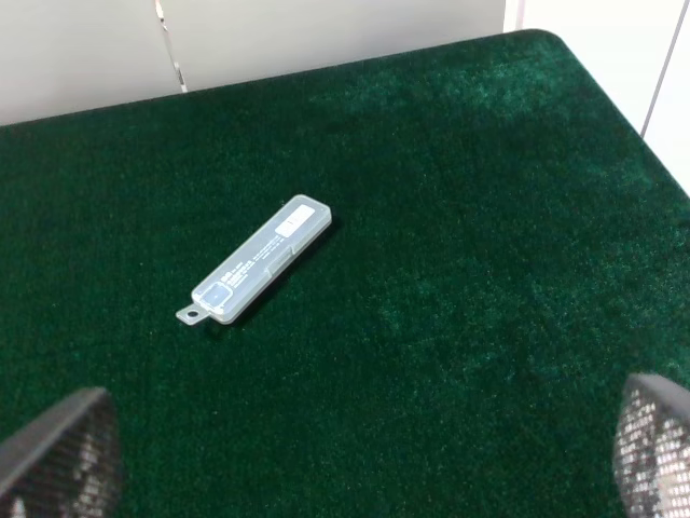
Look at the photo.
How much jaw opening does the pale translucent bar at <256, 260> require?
4 cm.

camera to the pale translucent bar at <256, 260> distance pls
49 cm.

